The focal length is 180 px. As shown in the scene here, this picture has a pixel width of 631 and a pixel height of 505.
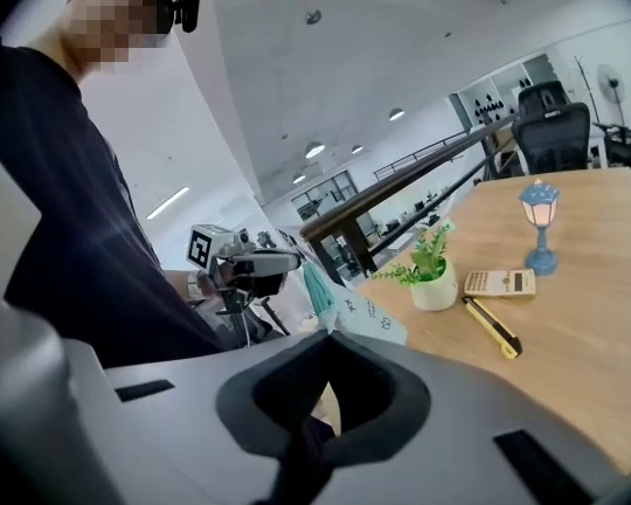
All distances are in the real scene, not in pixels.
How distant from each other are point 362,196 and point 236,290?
0.571 meters

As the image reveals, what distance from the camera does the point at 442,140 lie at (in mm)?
3931

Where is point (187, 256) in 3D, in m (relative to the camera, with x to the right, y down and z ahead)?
(-0.226, 0.009, 0.279)

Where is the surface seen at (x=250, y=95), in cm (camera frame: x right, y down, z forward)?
(-116.9, -265.1, 232.1)

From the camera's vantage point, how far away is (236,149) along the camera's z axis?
1860 millimetres

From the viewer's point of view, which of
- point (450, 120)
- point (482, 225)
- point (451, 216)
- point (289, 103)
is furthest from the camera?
point (450, 120)

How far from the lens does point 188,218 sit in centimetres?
385.1

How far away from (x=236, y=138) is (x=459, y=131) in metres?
5.726

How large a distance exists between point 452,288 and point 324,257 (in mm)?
454

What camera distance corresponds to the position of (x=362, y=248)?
0.722m

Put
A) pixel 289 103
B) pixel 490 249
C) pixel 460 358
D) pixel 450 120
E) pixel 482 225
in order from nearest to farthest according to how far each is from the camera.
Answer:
pixel 460 358 < pixel 490 249 < pixel 482 225 < pixel 289 103 < pixel 450 120

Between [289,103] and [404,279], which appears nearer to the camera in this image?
[404,279]

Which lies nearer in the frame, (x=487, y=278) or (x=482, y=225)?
(x=487, y=278)

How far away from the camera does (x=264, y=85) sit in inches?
88.48

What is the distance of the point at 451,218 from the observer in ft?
2.017

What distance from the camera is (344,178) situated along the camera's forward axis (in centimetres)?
616.9

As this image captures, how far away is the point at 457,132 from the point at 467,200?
17.806 feet

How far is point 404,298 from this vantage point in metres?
0.422

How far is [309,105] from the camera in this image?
315.6 cm

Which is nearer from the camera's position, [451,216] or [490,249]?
[490,249]

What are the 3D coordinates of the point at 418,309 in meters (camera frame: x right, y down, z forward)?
(0.240, 0.136, 0.364)

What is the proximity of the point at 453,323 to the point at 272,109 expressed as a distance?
13.402 feet

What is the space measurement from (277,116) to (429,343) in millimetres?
4246
